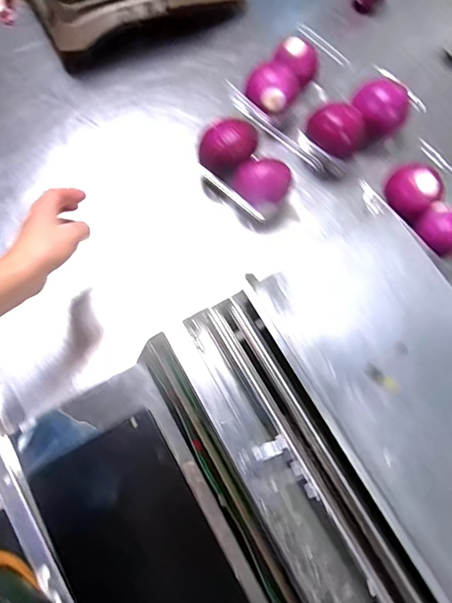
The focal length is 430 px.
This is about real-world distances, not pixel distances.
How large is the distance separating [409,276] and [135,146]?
1.468ft

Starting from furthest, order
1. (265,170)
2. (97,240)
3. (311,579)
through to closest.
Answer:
(97,240)
(265,170)
(311,579)

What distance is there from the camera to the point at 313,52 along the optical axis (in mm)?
648

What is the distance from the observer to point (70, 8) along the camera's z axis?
2.063 ft

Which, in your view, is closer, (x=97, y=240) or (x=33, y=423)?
(x=33, y=423)

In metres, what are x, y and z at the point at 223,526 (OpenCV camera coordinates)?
(-0.002, 0.203, 0.395)

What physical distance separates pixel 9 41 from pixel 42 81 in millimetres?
115

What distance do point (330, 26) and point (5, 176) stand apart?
83.0 centimetres

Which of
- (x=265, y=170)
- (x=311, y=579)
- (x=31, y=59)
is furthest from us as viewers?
(x=31, y=59)

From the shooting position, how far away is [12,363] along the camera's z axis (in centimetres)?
54.5

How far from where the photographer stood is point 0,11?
28.28 inches

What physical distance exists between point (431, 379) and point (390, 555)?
157 millimetres

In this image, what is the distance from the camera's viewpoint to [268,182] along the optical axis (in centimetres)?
56.2

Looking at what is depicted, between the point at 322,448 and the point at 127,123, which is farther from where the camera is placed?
the point at 127,123

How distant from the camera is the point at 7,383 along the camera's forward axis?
535 millimetres

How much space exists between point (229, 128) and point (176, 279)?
0.712 feet

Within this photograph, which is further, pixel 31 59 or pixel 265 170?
pixel 31 59

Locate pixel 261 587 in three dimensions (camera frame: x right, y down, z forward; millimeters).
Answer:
(30, 246, 377)

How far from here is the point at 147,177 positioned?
25.59 inches

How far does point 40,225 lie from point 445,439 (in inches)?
16.26

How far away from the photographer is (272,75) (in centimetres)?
63.3

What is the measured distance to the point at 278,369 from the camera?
15.46 inches

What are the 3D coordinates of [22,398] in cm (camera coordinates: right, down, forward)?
(-25.5, 12.1, 53.8)
